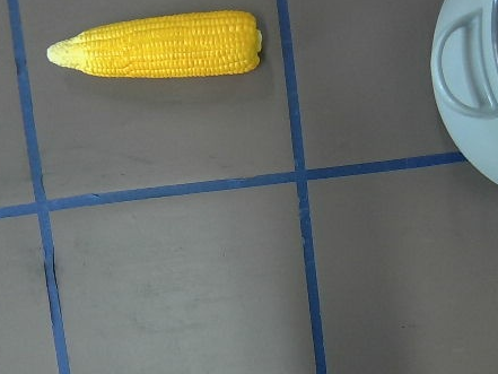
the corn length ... 7 in
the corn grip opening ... 2 in
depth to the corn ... 17 in
